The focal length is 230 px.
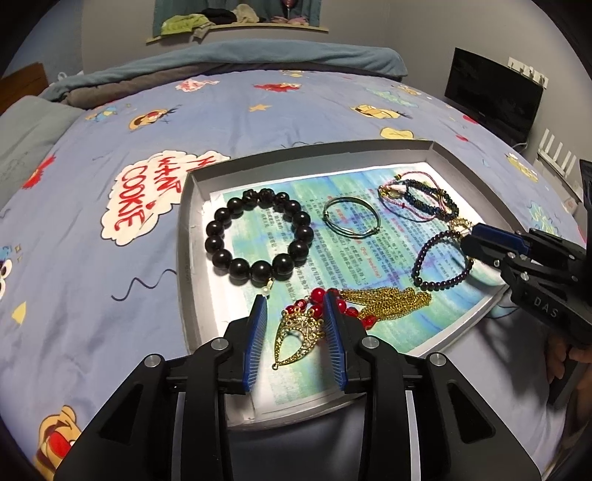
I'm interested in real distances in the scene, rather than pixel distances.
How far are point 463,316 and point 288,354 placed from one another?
0.127 m

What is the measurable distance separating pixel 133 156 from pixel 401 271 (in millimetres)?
358

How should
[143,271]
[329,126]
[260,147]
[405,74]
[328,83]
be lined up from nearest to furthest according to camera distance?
[143,271]
[260,147]
[329,126]
[328,83]
[405,74]

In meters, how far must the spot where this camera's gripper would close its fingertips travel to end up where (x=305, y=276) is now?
0.026

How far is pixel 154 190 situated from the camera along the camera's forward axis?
0.198 m

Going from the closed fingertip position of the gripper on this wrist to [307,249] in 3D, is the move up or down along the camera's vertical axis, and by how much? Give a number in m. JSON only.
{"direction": "up", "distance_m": 0.032}

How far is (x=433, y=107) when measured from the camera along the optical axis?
1.814 ft

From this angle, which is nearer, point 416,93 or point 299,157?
point 299,157

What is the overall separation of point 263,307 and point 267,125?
0.295 m

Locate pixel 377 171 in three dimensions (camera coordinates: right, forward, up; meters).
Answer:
(0.091, 0.234, 0.082)

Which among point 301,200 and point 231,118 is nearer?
point 301,200

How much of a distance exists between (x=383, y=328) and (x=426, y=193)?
0.167m

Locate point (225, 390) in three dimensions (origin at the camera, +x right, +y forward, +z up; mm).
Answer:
(-23, 60, -47)

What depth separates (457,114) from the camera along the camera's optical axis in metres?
0.582

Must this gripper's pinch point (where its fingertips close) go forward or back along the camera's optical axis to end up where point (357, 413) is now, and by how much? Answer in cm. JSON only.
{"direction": "back", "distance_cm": 3.5}

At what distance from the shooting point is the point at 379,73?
0.839 metres

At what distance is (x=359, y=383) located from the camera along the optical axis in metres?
0.062

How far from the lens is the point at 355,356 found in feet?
0.239

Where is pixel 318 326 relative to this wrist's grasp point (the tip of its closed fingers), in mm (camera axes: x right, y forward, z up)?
(13, -5, -13)

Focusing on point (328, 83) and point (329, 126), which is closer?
point (329, 126)

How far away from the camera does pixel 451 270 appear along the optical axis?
0.157 metres

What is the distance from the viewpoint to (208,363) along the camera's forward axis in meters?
0.065

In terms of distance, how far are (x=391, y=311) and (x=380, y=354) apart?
0.074 m

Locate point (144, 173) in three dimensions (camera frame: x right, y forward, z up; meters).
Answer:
(-0.179, 0.216, 0.084)

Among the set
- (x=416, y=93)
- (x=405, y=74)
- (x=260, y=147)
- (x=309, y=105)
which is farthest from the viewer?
(x=405, y=74)

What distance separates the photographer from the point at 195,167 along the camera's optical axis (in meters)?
0.229

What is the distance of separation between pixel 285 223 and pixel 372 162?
13.3 centimetres
